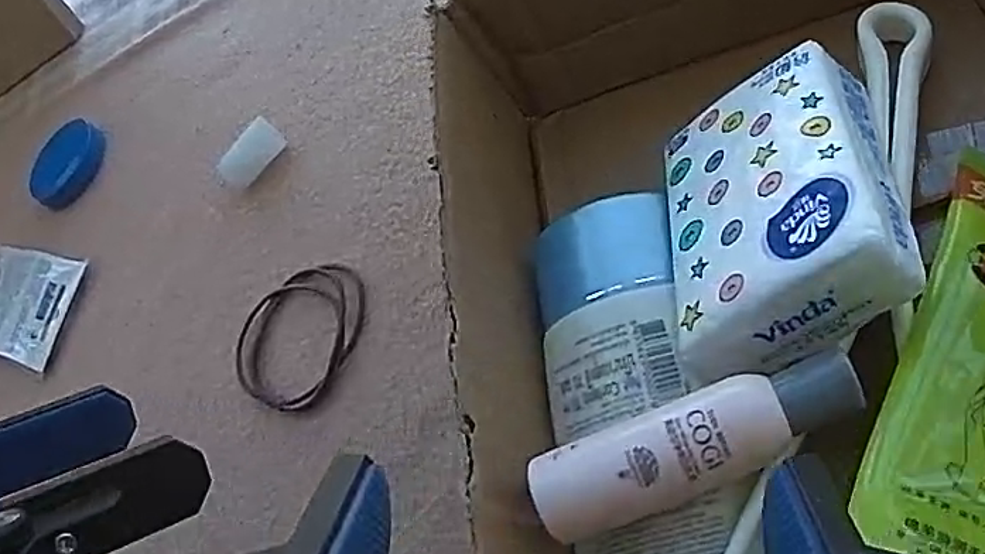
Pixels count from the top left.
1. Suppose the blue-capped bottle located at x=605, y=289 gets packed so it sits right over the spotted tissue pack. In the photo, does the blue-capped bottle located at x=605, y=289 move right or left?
right
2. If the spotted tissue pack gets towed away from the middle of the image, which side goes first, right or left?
right
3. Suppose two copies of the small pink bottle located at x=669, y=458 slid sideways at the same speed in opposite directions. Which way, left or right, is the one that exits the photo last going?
left
